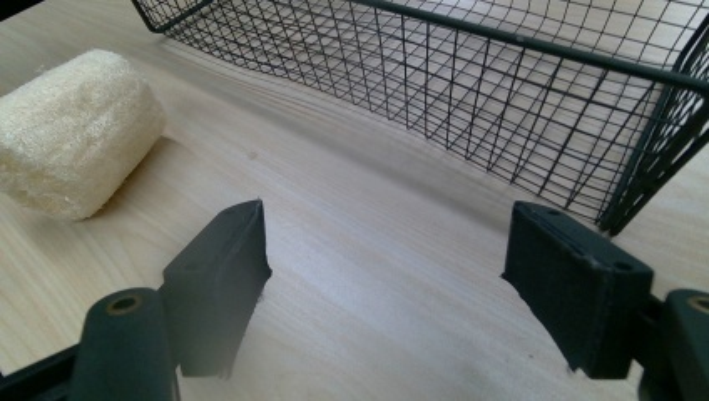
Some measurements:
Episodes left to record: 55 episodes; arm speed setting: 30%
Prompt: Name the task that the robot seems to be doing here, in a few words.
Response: Possibly putting a loofah in a basket

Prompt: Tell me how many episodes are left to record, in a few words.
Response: 55 episodes

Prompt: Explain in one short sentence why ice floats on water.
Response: Ice floats because it is less dense than liquid water.

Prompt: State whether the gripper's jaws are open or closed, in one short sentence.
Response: The gripper's jaws are open.

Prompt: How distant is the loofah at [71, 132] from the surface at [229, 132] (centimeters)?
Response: 8.2

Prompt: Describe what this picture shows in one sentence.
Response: An open two-fingered gripper is above a light wood-grain surface, with a cream-coloured loofah on the left and a dark wire mesh basket at the top.

